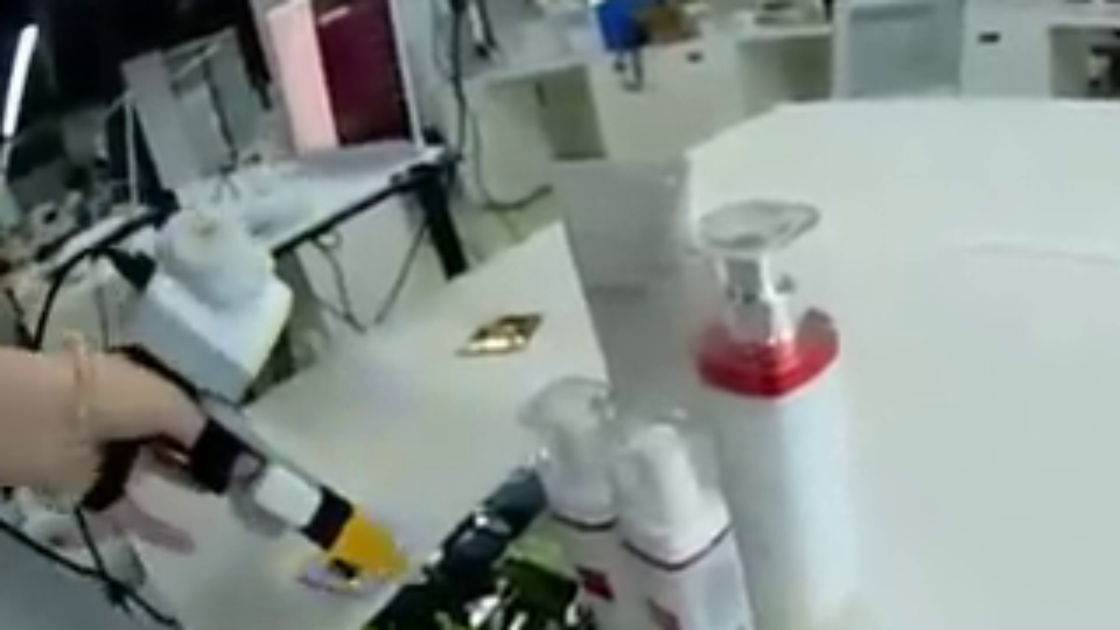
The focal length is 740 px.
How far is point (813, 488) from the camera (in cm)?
23.5
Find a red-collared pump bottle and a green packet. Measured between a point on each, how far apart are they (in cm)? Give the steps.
Red-collared pump bottle: pixel (771, 365), depth ≈ 21.6 cm
Green packet: pixel (491, 621), depth ≈ 31.4 cm
Offset in the image plane ≈ 16.1 cm
Depth offset = 31.4 - 21.6 = 9.8 cm
Total distance = sqrt(offset in the image plane^2 + depth offset^2) = sqrt(16.1^2 + 9.8^2) = 18.8 cm
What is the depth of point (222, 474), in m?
0.297
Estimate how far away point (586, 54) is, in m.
3.157
